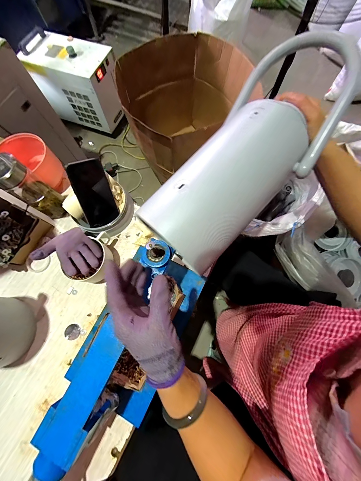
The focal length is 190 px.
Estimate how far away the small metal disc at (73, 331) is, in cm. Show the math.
Endpoints: (72, 323), (72, 340)
Physical size: about 4.2 cm
Apparent size = 340 - 323 = 17 px
Depth = focal length * physical size / apparent size = 190 * 4.2 / 17 = 46.9 cm
